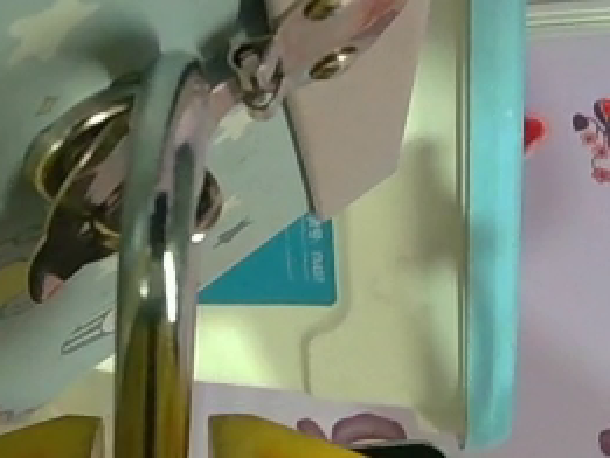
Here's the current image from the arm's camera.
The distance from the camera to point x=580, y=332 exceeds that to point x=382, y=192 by 33.4 cm.
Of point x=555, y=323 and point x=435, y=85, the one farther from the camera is point x=555, y=323.
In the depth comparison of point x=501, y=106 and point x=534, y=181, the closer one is point x=501, y=106.
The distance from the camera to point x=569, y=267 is 70.1 cm.
